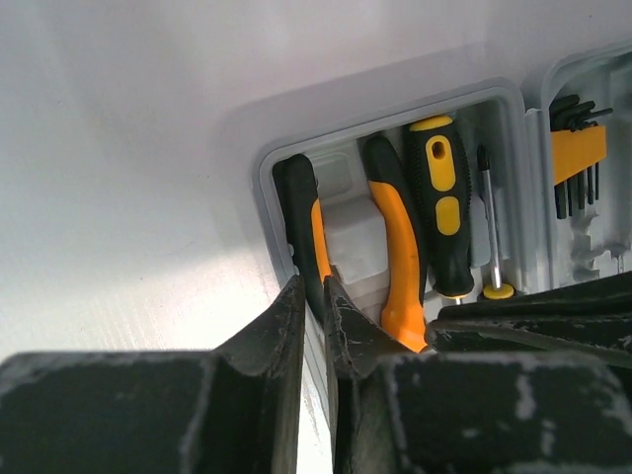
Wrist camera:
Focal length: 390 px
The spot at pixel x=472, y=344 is 66 mm above the table.
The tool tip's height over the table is 36 mm.
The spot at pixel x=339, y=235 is 18 mm above the table.
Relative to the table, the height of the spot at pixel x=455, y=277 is 22 mm.
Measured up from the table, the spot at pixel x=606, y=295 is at 88 mm.
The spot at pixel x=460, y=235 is 24 mm above the table.
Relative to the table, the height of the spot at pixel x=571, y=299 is 80 mm.
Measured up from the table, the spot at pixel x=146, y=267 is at 0 mm.
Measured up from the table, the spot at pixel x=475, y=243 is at 18 mm.
